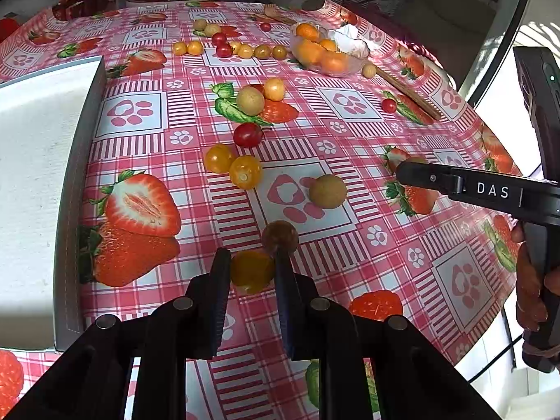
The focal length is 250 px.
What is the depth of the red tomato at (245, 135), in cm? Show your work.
True span ≈ 2.5 cm
Opposite edges: (233, 135), (263, 135)
Span in the image = 263 - 233 = 30 px
Distance = focal length * true span / span in the image = 250 * 2.5 / 30 = 20.8 cm
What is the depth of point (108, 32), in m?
0.361
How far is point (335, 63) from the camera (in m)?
0.291
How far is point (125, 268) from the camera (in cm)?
13.3
